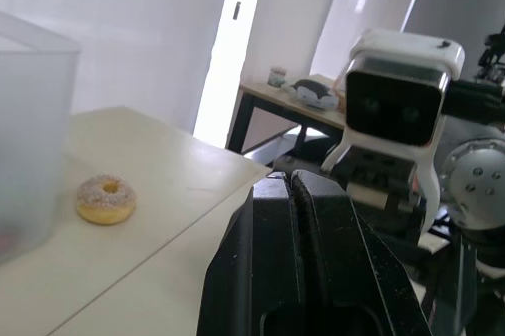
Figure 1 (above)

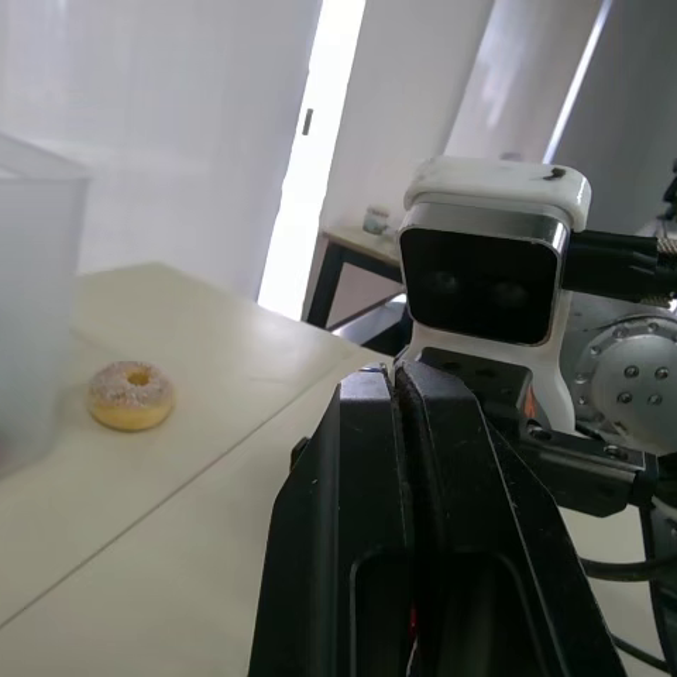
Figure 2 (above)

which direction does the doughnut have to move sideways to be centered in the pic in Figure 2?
right
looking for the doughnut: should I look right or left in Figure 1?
left
